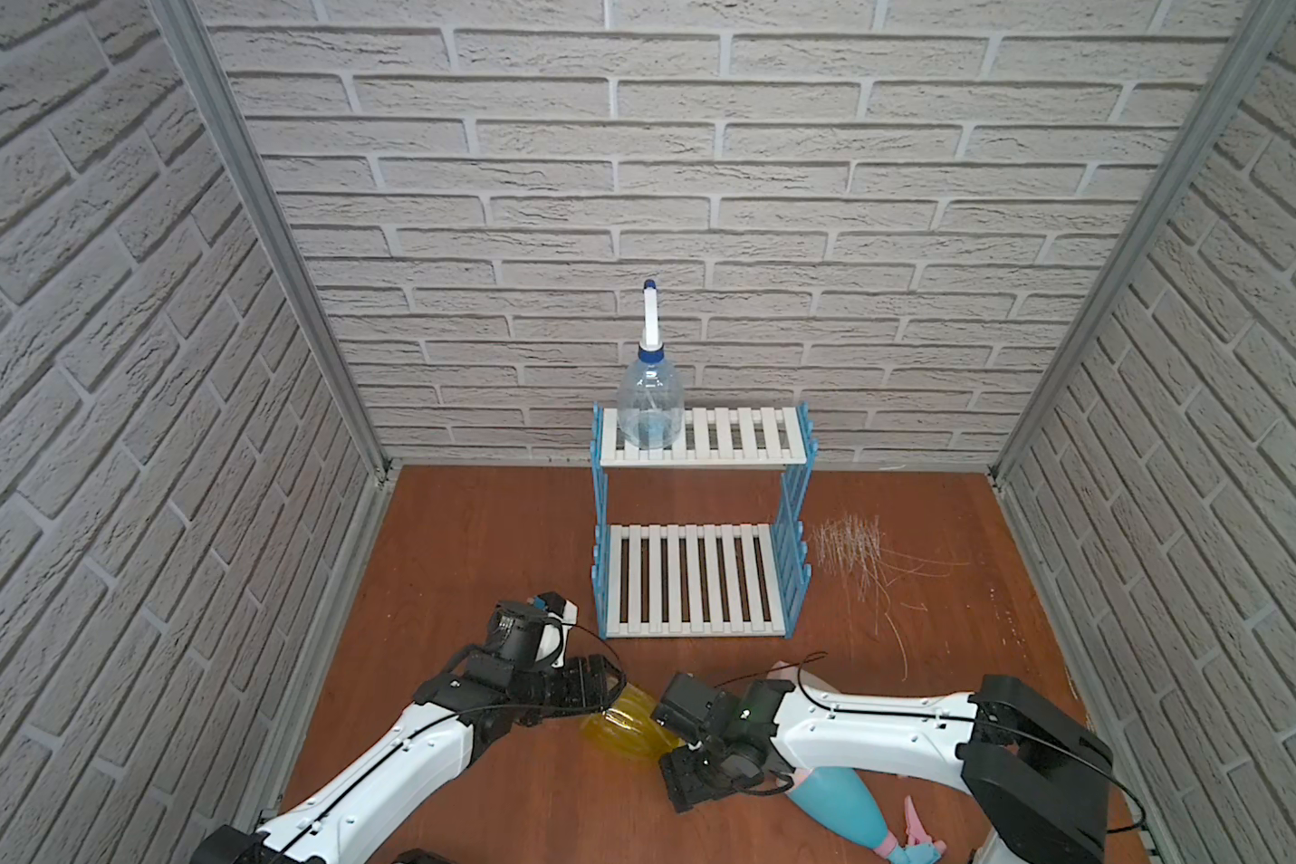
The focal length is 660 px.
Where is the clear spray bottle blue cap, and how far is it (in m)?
(650, 401), 0.888 m
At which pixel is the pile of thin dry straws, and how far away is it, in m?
(855, 542), 1.123 m
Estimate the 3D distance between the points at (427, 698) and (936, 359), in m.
0.944
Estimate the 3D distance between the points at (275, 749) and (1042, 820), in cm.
95.6
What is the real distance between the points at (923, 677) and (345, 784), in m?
0.785
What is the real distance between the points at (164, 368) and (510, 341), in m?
0.477
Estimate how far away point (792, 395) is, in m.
1.154
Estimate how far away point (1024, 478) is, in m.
1.218
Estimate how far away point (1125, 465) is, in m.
0.948
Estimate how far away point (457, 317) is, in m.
1.037
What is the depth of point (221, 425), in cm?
81.9
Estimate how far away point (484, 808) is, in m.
0.848
